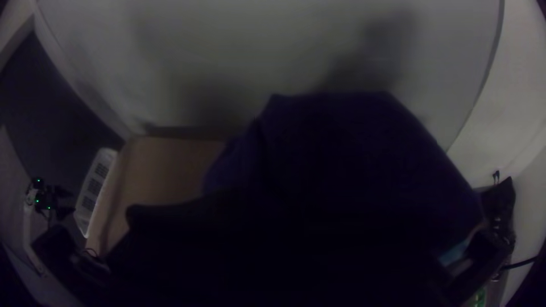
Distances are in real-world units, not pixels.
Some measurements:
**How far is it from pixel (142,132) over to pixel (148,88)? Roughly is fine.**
The estimated distance from pixel (148,88) to pixel (142,132) is 619 mm.

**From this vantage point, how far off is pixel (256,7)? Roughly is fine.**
Pixel (256,7) appears at a camera distance of 355 mm.

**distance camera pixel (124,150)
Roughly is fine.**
Seen from the camera, pixel (124,150) lies at a depth of 812 mm.

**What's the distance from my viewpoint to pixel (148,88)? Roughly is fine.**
The camera is separated from pixel (148,88) by 691 mm.

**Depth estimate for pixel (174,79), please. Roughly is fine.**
Looking through the camera, pixel (174,79) is about 611 mm away.

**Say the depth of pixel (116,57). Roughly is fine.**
The camera sees pixel (116,57) at a depth of 570 mm.

